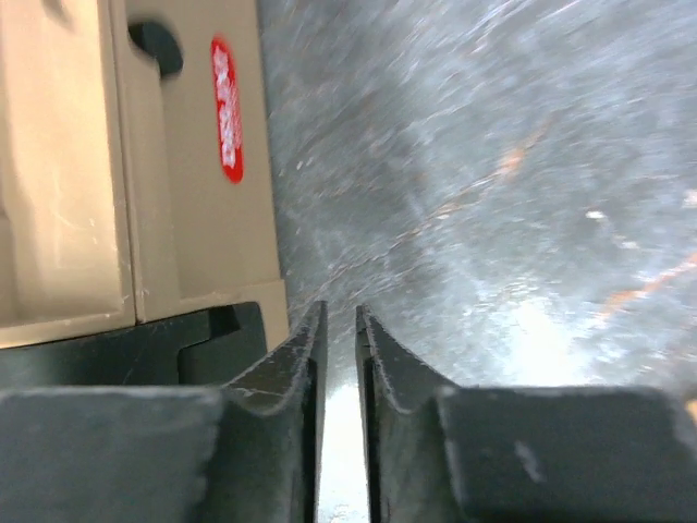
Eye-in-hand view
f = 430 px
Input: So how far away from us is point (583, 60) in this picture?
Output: roughly 242 mm
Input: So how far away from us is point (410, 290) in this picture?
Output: roughly 273 mm
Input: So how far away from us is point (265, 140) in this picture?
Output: roughly 280 mm
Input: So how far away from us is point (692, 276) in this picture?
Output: roughly 230 mm
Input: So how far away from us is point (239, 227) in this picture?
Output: roughly 234 mm
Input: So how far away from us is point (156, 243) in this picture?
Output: roughly 131 mm
